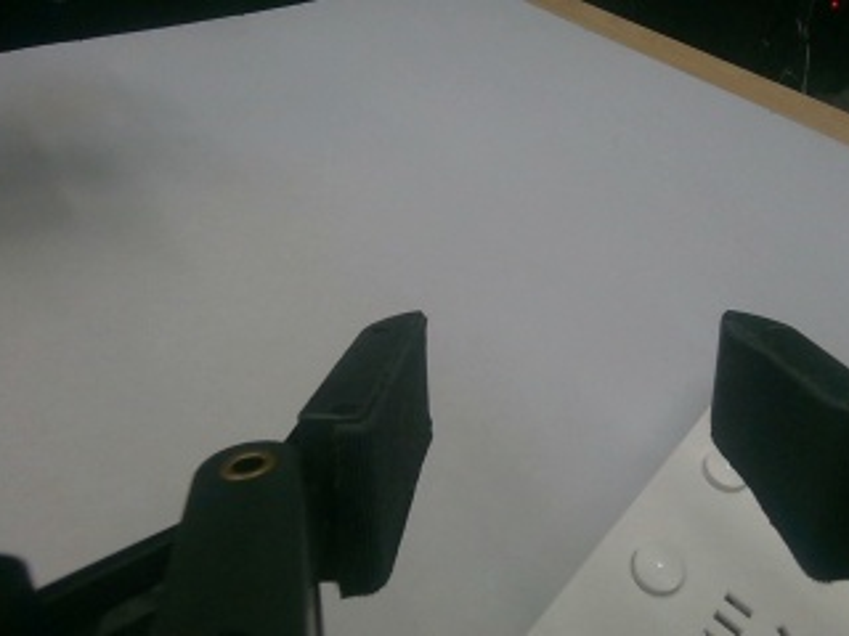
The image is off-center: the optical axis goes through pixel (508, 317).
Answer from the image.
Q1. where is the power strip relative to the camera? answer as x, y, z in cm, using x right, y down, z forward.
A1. (5.2, 7.2, 16.2)

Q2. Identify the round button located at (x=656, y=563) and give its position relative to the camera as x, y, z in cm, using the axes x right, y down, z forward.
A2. (4.2, 6.9, 16.2)

